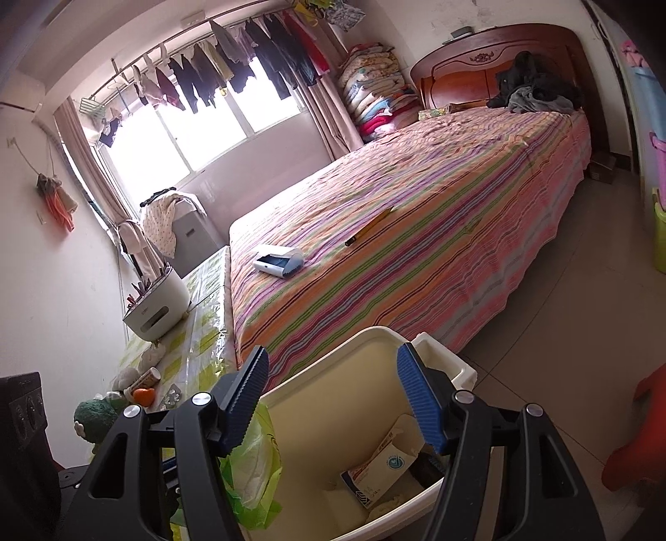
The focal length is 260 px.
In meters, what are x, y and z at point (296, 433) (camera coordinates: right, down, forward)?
(-0.043, 0.170, 0.252)

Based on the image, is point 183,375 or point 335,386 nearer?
point 335,386

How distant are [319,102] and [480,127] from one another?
2202mm

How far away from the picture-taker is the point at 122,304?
3.735 feet

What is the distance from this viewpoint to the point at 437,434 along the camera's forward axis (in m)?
0.065

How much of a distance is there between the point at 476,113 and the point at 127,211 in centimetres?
253.8

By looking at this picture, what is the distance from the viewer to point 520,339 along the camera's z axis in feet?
1.832

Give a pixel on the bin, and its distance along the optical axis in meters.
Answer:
(375, 331), 0.251 meters

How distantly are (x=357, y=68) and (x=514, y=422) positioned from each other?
9.391 ft

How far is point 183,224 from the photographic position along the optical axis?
1.945 m

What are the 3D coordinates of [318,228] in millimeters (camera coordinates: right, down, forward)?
(-36, -125, 574)

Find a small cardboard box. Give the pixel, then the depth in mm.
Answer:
(387, 462), 276 mm

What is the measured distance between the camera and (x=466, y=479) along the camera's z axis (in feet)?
0.134

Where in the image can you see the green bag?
[250, 466]

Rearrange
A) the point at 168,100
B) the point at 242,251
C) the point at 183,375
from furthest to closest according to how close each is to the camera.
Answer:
the point at 168,100, the point at 242,251, the point at 183,375

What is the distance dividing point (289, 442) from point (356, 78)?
2.890 meters

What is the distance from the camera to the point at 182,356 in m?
0.429

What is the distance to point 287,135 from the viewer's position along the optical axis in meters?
2.549

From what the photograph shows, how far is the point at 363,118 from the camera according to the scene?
92.45 inches

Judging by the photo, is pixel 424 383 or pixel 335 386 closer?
pixel 424 383
